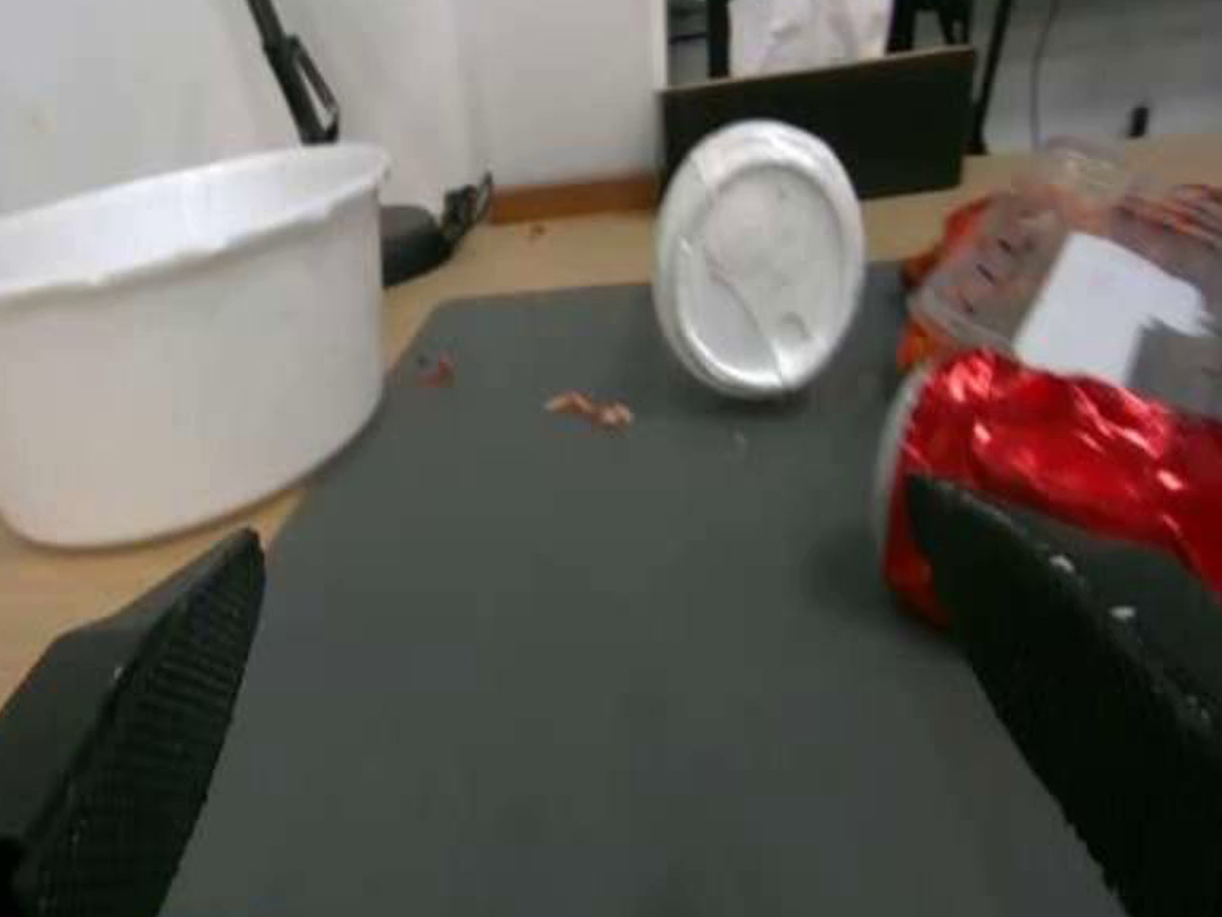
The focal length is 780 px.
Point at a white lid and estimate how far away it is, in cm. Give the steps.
Location: (761, 231)
Endpoints: (657, 259), (863, 259)
Size in pixels = 863 - 657 = 206 px
Physical size ~ 8.3 cm
Depth = focal length * physical size / size in pixels = 780 * 8.3 / 206 = 31.4 cm
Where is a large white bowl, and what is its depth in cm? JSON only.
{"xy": [140, 353], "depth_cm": 29.0}
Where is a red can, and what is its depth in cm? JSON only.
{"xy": [1079, 448], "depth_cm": 18.8}
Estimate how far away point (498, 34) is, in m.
0.676
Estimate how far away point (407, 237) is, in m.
0.615
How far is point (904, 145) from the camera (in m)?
0.589
